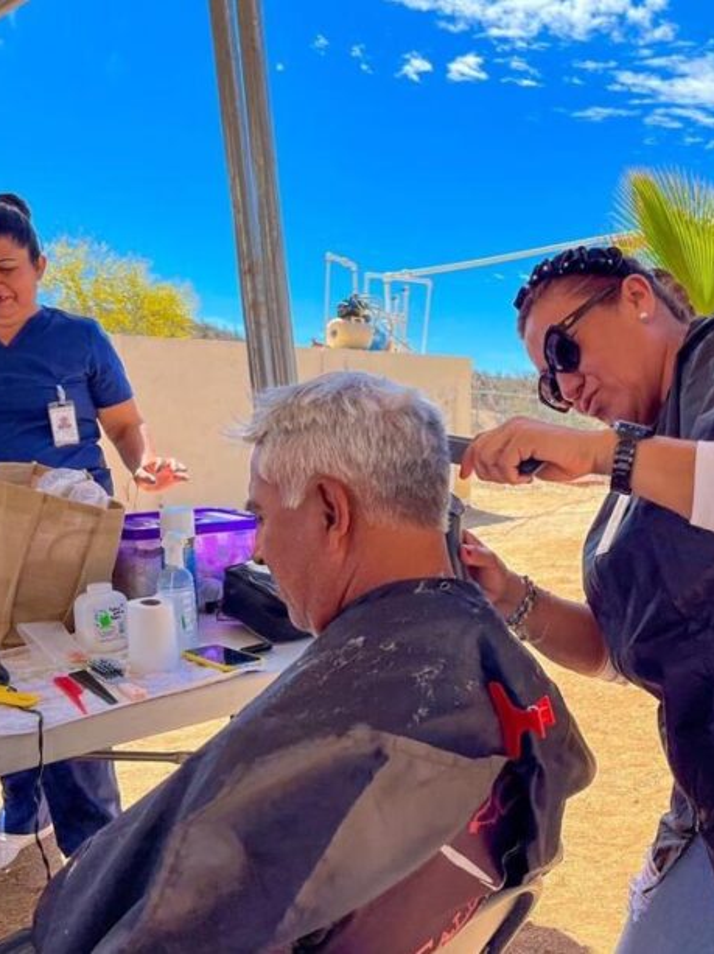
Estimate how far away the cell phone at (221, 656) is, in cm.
192.3
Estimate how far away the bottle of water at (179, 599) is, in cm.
203.3
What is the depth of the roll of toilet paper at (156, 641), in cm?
182.1
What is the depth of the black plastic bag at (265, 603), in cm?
216.8
